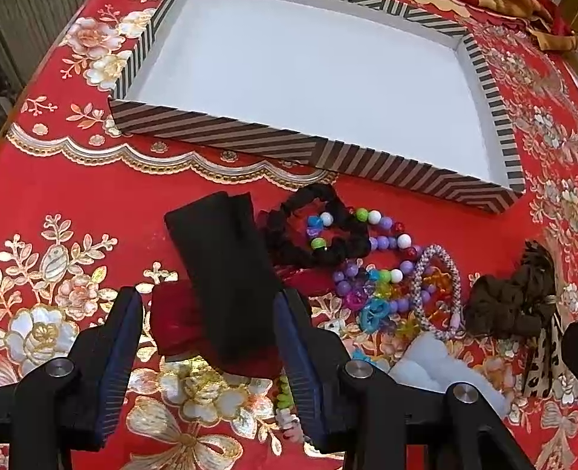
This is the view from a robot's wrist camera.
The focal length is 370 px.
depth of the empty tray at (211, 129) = 24.0 cm
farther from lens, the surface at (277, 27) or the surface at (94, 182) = the surface at (277, 27)
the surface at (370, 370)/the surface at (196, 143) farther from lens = the surface at (196, 143)
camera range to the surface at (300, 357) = 9.3 cm
